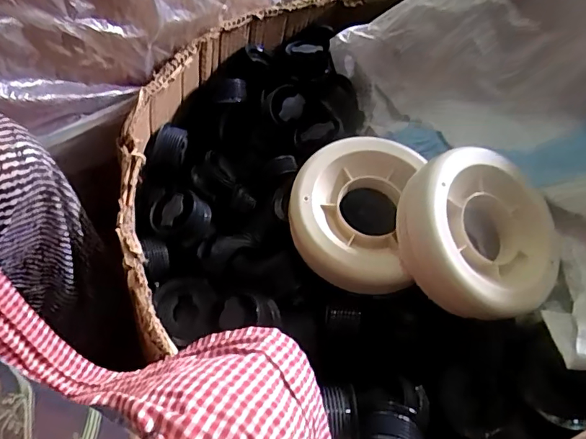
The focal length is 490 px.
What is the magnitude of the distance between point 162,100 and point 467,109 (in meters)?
0.377

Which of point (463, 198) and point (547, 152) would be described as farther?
point (547, 152)

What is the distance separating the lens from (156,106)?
23.00 inches

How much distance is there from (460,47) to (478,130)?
138mm

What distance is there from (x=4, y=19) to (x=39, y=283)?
24.9cm

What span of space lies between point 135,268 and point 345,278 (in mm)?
197

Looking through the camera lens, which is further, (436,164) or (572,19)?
(572,19)

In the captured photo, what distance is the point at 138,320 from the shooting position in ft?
1.370

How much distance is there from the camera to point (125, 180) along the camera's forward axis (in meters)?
0.496

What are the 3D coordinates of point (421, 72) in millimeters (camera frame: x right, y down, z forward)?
(166, -191, 645)

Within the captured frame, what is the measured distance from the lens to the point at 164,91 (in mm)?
579

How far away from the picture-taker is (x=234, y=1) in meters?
0.630

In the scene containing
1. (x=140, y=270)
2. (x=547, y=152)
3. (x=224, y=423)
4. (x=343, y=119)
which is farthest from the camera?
(x=343, y=119)

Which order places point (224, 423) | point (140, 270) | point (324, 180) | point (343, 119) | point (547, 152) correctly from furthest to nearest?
point (343, 119) → point (547, 152) → point (324, 180) → point (140, 270) → point (224, 423)

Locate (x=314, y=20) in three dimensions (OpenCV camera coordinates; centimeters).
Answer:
(3.1, -29.3, 72.4)

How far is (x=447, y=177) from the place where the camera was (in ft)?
1.439

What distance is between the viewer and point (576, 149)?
1.748ft

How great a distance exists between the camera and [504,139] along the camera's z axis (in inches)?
22.88

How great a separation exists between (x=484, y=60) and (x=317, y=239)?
0.353 m

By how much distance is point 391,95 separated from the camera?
0.656m

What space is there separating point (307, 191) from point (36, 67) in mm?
318

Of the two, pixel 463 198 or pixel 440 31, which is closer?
pixel 463 198

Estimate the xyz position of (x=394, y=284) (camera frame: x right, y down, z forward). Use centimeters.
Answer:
(9.5, 6.1, 46.5)
